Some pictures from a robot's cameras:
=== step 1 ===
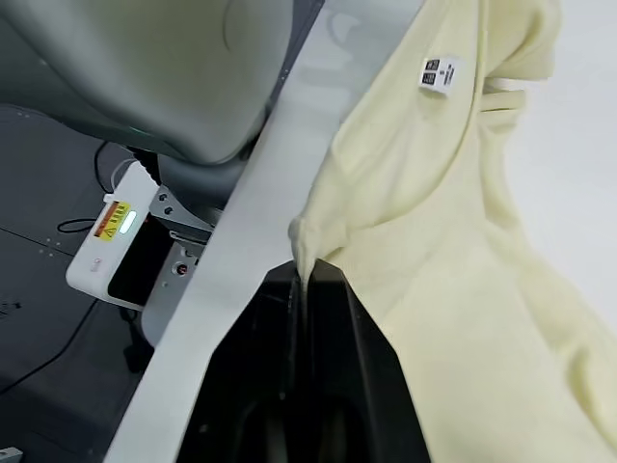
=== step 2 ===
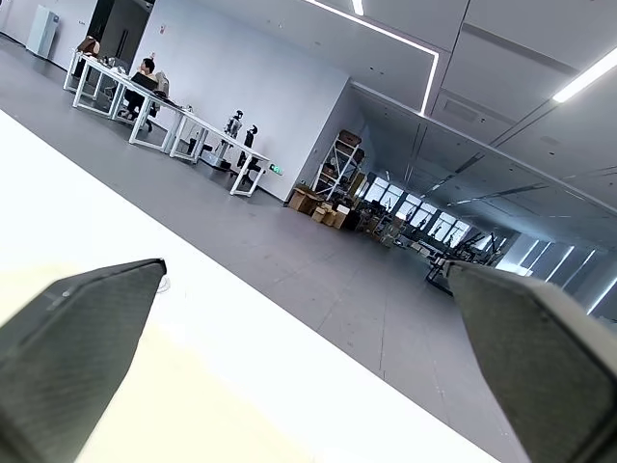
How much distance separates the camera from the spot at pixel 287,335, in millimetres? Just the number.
394
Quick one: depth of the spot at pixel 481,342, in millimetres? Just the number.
78
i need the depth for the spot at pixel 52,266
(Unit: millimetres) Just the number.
302
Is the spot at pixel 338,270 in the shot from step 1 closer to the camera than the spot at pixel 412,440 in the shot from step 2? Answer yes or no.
yes
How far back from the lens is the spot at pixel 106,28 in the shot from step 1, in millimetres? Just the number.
84
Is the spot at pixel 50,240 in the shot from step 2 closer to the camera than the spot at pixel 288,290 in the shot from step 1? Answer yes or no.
no
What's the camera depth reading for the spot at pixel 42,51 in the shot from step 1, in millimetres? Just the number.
80
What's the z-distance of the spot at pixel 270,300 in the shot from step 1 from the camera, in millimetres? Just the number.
70
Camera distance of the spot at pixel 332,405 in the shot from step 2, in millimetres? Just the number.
320
